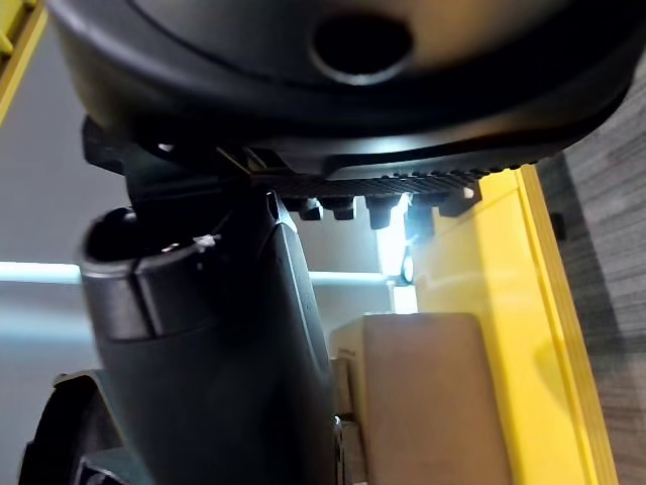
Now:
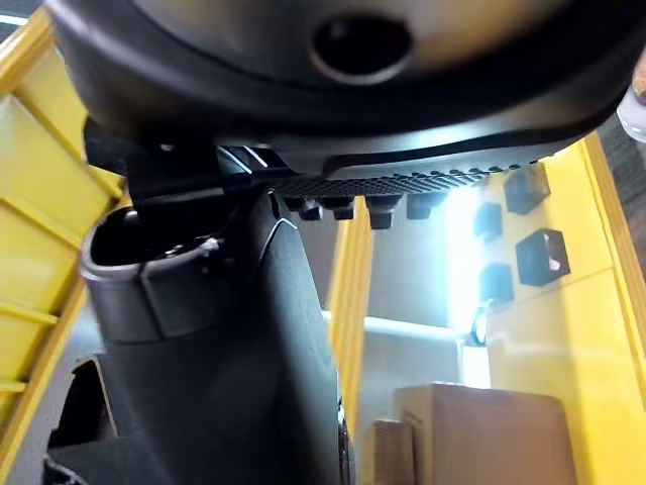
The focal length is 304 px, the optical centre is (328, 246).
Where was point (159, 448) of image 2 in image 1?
on the gripper
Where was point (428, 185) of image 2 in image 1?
on the gripper
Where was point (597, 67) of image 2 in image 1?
on the gripper
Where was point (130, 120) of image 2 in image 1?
on the gripper
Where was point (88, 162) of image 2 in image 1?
on the gripper
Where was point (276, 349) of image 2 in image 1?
on the gripper
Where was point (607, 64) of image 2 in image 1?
on the gripper
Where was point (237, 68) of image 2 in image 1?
on the gripper
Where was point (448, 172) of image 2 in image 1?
on the gripper
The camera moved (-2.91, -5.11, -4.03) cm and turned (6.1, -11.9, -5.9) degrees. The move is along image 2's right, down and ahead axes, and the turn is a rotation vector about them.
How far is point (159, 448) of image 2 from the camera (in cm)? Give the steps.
Match in image 1: it moves with the camera, so can't triangulate
Depth by eye: about 5.4 cm
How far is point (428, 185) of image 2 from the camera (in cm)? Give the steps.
Match in image 1: it moves with the camera, so can't triangulate
Depth by eye: about 8.3 cm
